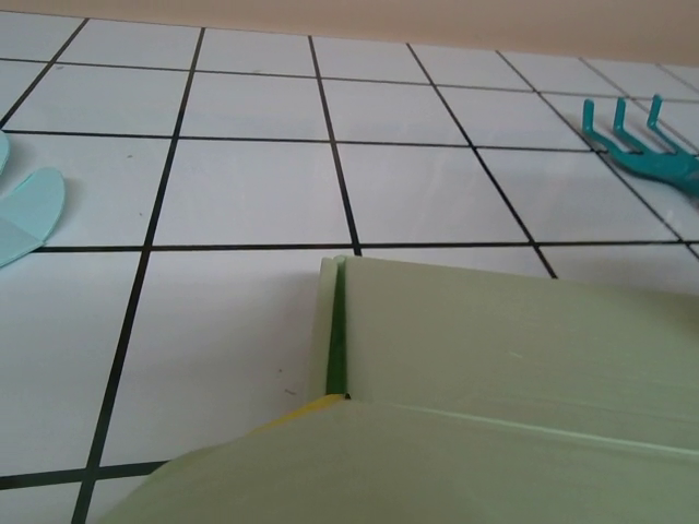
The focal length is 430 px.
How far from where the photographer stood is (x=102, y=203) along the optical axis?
21.8 centimetres

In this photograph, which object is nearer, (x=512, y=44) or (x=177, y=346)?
(x=177, y=346)

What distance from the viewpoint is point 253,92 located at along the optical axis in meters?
0.32

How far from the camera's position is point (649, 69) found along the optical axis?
0.47m

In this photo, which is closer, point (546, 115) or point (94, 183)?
point (94, 183)

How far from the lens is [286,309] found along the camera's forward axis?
0.18 metres

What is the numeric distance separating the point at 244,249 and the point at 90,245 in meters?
0.07

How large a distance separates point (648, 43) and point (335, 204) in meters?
0.51

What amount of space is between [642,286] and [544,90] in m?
0.24

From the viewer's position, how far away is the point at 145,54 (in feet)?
1.14

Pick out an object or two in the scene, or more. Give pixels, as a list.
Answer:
- box (513,360)

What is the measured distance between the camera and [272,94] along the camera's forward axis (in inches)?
12.72

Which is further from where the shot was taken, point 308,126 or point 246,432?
point 308,126

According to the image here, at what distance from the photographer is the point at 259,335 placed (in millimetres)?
174

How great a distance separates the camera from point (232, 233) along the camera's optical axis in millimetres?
214

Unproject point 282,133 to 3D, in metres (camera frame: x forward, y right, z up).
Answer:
(0.286, -0.043, 0.087)

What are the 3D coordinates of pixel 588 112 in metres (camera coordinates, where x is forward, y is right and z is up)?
(0.334, 0.188, 0.118)

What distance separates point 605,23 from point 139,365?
1.925ft
